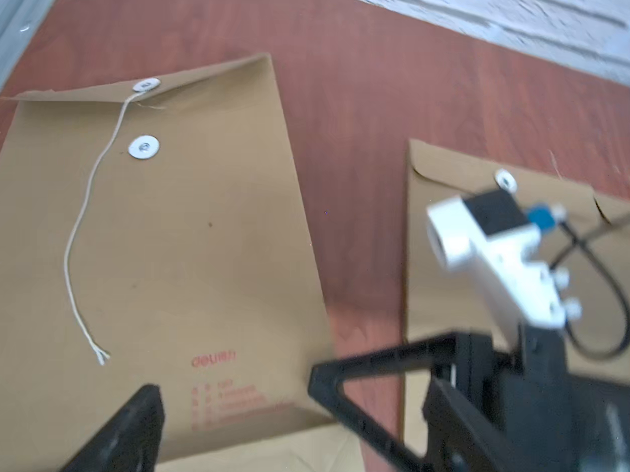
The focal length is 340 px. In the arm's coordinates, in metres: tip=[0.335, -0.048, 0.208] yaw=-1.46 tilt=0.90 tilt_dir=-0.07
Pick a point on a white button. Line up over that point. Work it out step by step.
White button: pixel (142, 148)
Spot straight below the gripper: (244, 374)
Error right in the image ≈ -0.106 m
Error up in the image ≈ 0.181 m
Image right, in the arm's axes = (cos(yaw), sin(yaw)) = (cos(-1.46), sin(-1.46)) = (0.111, -0.994)
Image up, in the arm's axes = (-sin(yaw), cos(yaw)) = (0.994, 0.111)
Move = error right × image right + error up × image up = -0.106 × (0.111, -0.994) + 0.181 × (0.994, 0.111) = (0.168, 0.125) m
Target = tip + move = (0.335, -0.048) + (0.168, 0.125) = (0.503, 0.077) m
Length of the move = √(0.168² + 0.125²) = 0.209 m
Lined up before the move (within 0.02 m)? 0.209 ≥ 0.02, so no
